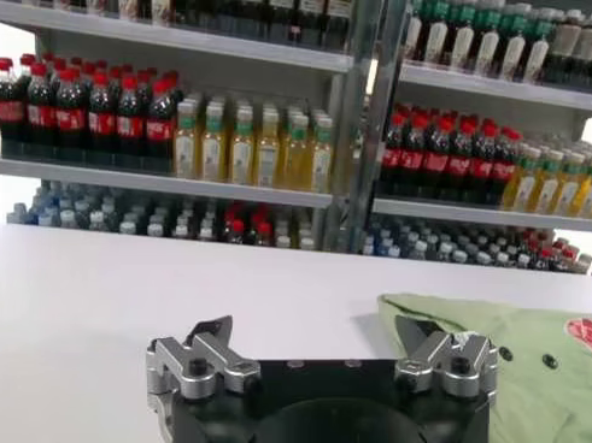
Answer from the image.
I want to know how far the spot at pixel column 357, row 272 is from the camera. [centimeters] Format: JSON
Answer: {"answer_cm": 53.6}
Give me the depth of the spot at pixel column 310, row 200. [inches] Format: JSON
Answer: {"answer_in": 42.7}
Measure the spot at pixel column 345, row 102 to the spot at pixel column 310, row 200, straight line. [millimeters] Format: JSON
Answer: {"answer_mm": 273}
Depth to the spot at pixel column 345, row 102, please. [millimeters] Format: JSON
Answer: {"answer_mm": 1058}
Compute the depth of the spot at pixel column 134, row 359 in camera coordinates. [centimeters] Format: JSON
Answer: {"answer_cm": 33.2}
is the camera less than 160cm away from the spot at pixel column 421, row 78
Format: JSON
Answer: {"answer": true}
